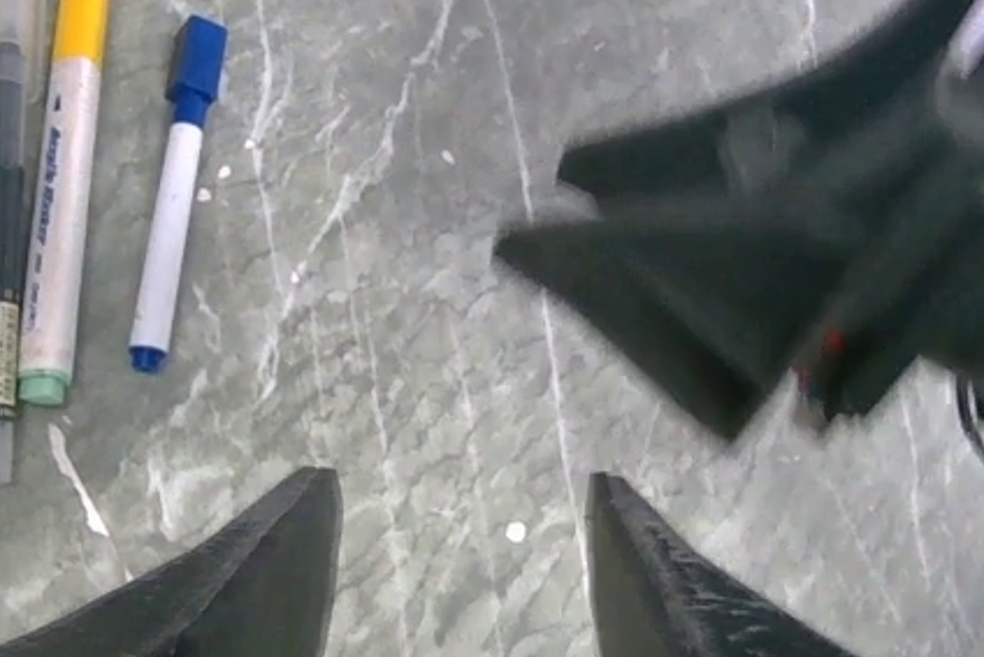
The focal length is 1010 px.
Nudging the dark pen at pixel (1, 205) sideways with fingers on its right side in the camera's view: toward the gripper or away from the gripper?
away from the gripper
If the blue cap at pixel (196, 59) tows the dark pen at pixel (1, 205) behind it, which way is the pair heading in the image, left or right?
right
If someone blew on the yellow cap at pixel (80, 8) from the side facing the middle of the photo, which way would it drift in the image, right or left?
left
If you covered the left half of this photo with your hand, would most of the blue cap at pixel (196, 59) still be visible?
no
